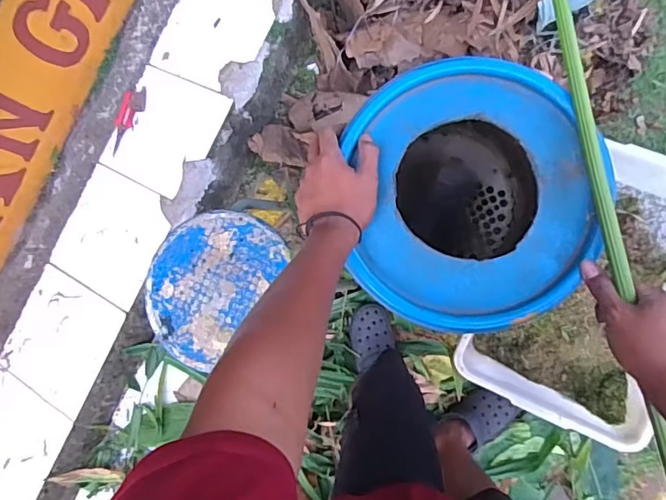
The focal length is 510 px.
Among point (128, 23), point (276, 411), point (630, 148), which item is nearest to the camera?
point (276, 411)

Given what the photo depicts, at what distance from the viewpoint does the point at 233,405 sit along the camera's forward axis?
31.7cm

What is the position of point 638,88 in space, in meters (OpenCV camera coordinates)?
(0.770, -0.411, 1.336)

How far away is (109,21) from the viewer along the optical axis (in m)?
1.350

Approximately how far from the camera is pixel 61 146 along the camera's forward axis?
138.1cm

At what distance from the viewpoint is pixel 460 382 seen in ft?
4.204

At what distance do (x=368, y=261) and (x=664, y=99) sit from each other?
114.9cm

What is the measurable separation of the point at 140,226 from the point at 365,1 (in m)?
0.857

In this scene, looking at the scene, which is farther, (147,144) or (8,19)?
(147,144)

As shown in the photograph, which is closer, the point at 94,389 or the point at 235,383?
the point at 235,383

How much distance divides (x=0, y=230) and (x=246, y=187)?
27.24 inches

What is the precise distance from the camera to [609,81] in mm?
1336

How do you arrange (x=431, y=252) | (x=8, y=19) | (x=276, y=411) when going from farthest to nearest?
(x=8, y=19), (x=431, y=252), (x=276, y=411)

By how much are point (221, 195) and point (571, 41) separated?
1013mm

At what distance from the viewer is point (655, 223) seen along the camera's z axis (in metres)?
1.349

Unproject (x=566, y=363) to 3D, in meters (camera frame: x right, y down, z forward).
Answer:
(0.575, 0.277, 1.344)

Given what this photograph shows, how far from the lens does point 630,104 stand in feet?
4.408

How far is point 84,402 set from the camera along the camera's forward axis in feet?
4.364

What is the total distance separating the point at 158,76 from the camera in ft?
4.564

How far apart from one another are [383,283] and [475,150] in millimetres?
455

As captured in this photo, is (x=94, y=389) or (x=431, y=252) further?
(x=94, y=389)

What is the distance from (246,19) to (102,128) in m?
0.516

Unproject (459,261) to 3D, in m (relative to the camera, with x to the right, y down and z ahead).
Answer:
(0.144, 0.012, 0.606)
